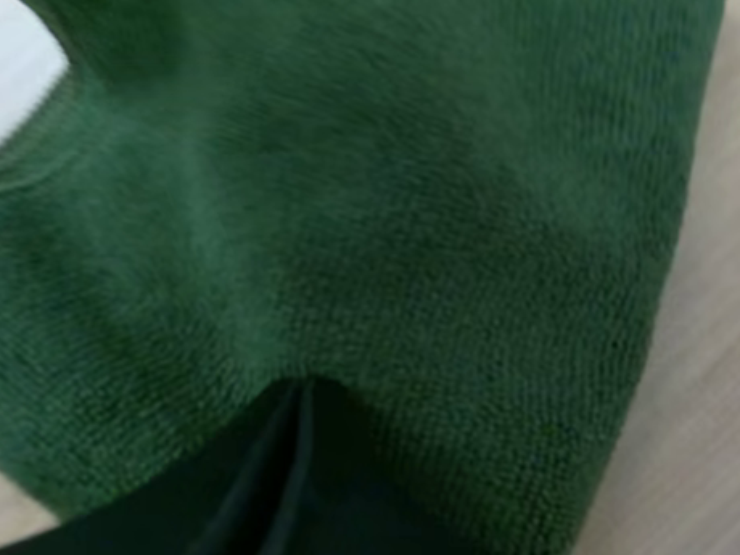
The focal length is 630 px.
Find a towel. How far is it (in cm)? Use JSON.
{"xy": [361, 139], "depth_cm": 13.6}
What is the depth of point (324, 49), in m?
0.14
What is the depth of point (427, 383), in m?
0.12
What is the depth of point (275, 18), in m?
0.15
